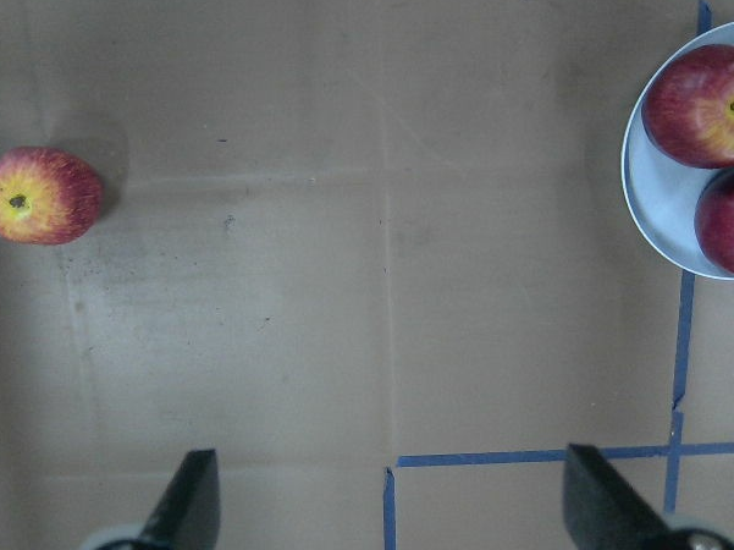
Q: how far up or down should you move the gripper, in its own frame, to line up on the apple at pixel 43,201? Roughly is fine.
A: Up by 8 cm
Q: Looking at the image, is the apple at pixel 43,201 situated on the gripper's left or right?
A: Left
Q: How far forward until the jaws are level with the apple at pixel 43,201? Roughly is fine.
A: Approx. 22 cm
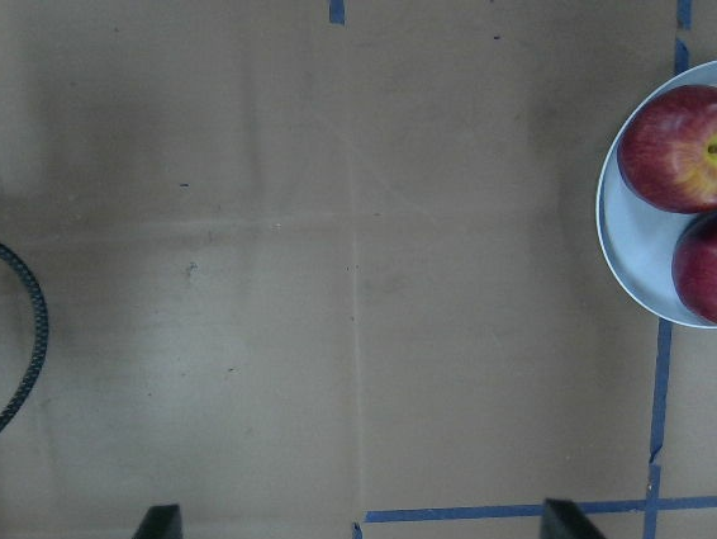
Q: how far up or down should you move the gripper, in its own frame, to line up on the apple at pixel 668,146? Roughly is fine.
A: Up by 13 cm
Q: Looking at the image, is the apple at pixel 668,146 situated on the gripper's left or right?
A: Right
Q: How far forward until the jaws are level with the apple at pixel 668,146? Roughly is fine.
A: Approx. 20 cm
